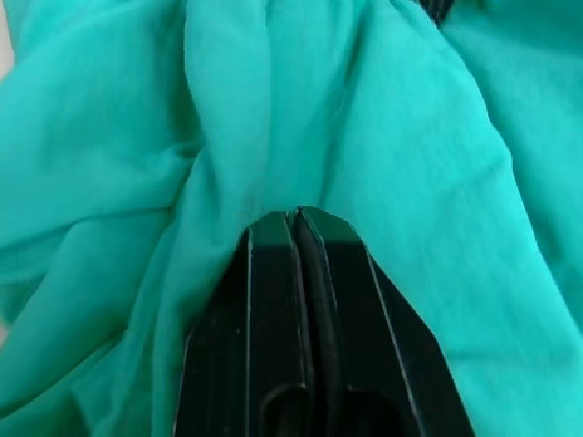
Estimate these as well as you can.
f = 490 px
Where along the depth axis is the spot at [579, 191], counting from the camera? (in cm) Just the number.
10.2
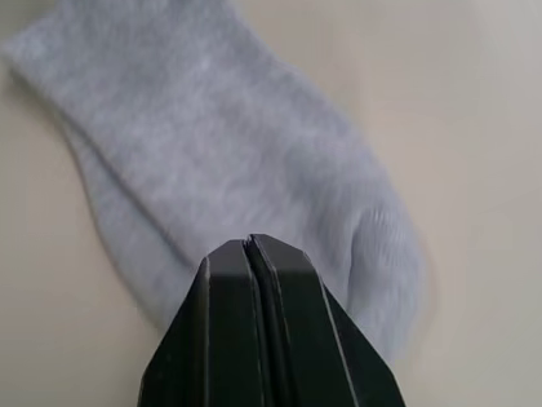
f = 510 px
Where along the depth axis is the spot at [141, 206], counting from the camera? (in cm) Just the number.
15.1
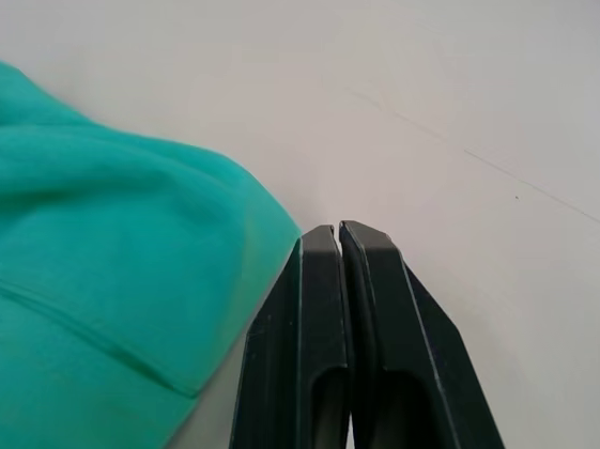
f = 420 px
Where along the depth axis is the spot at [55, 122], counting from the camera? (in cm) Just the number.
16.0
